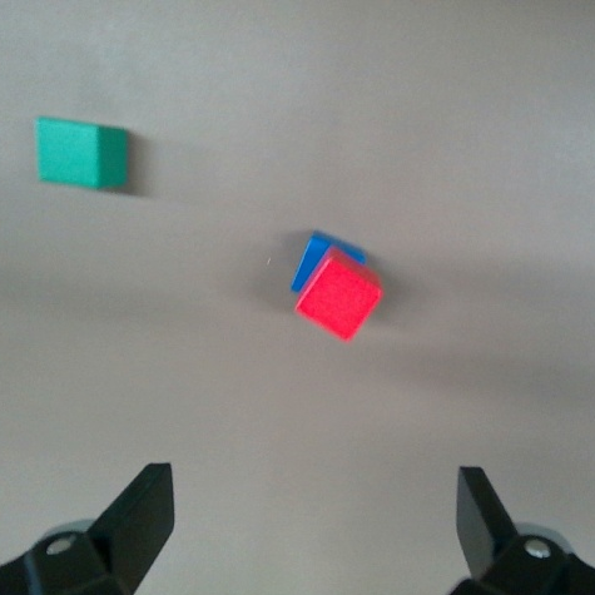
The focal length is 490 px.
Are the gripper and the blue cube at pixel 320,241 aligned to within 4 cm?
no
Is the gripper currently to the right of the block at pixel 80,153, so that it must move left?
yes
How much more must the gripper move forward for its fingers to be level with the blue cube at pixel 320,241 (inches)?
9.9
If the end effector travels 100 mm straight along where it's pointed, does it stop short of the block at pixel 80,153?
yes
